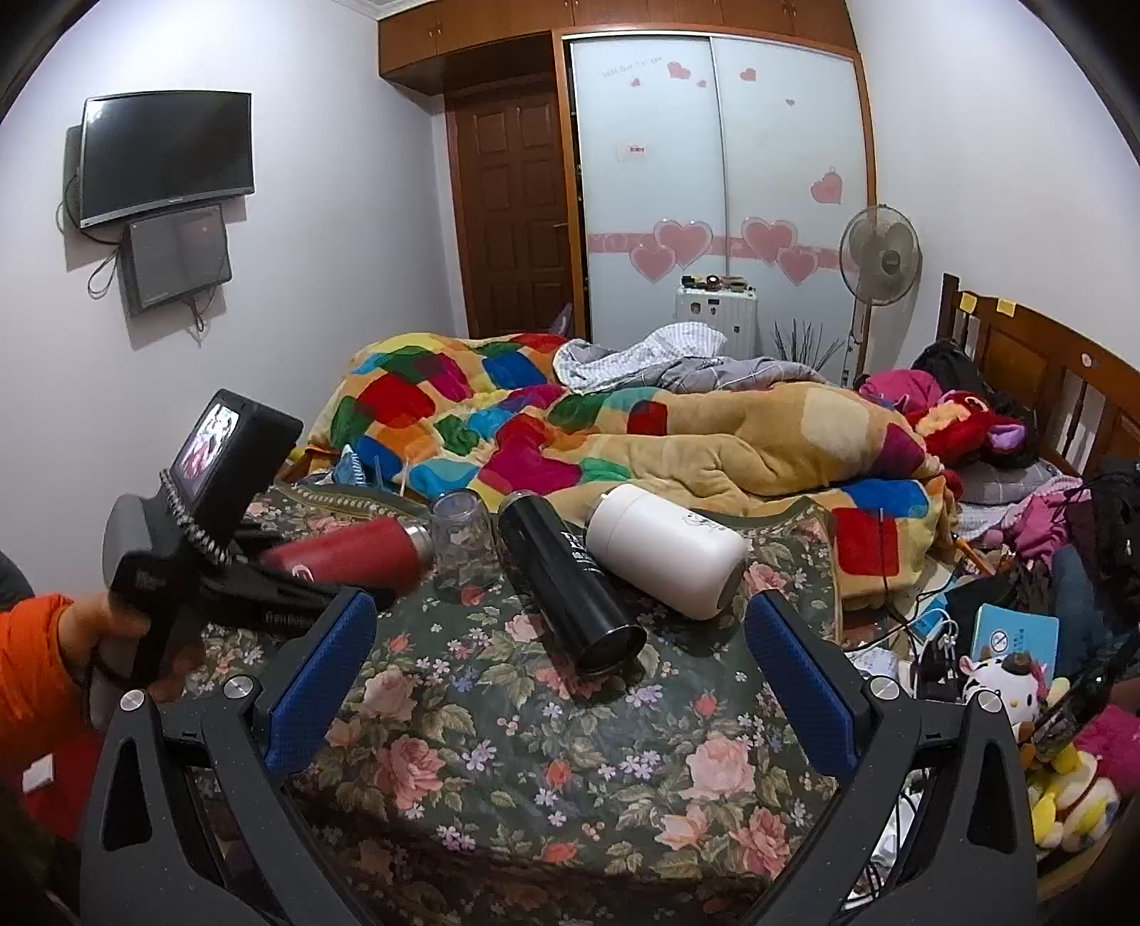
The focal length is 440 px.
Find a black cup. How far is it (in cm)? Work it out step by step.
Pixel: (571, 584)
Opposite edges: (534, 606), (594, 561)
Span in pixels = √((594 − 534)² + (606 − 561)²) = 75 px
Real span ≈ 6.5 cm
Depth = focal length × real span / span in pixels = 440 × 6.5 / 75 = 38.1 cm
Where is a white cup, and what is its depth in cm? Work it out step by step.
Pixel: (663, 549)
Opposite edges: (645, 592), (684, 507)
Span in pixels = √((684 − 645)² + (592 − 507)²) = 94 px
Real span ≈ 8.1 cm
Depth = focal length × real span / span in pixels = 440 × 8.1 / 94 = 37.9 cm
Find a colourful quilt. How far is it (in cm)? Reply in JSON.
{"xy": [534, 427], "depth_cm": 84.6}
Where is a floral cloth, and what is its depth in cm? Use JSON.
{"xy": [534, 770], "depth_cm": 26.8}
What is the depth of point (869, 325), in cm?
177.5
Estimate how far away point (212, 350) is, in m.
1.126
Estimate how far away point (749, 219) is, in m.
1.726
